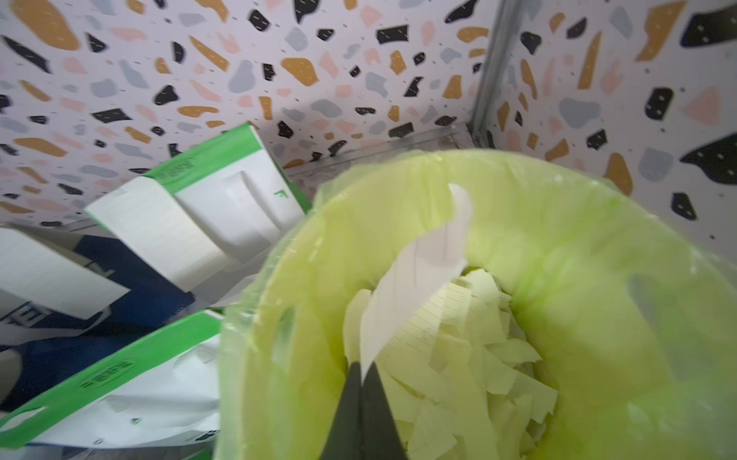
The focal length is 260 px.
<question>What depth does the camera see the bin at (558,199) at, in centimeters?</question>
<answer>17.5</answer>
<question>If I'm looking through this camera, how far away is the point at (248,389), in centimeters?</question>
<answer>14.1</answer>
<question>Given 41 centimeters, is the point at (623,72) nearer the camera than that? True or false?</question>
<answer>true</answer>
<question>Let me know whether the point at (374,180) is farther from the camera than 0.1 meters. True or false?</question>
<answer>true</answer>
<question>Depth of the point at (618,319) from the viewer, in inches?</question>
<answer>7.2</answer>
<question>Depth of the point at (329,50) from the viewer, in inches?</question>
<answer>16.3</answer>
